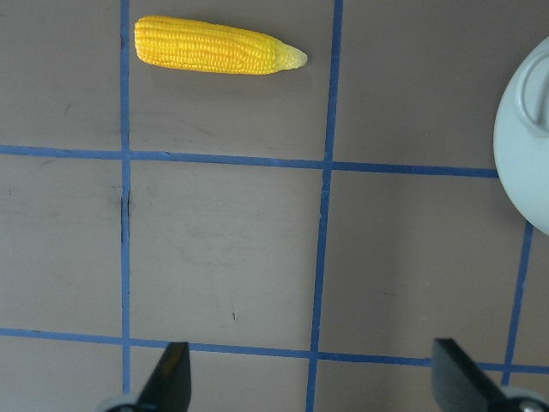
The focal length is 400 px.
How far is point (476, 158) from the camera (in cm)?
45.5
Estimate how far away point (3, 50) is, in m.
0.464
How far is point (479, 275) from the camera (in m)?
0.475
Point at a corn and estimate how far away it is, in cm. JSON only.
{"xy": [168, 42], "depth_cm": 41.2}
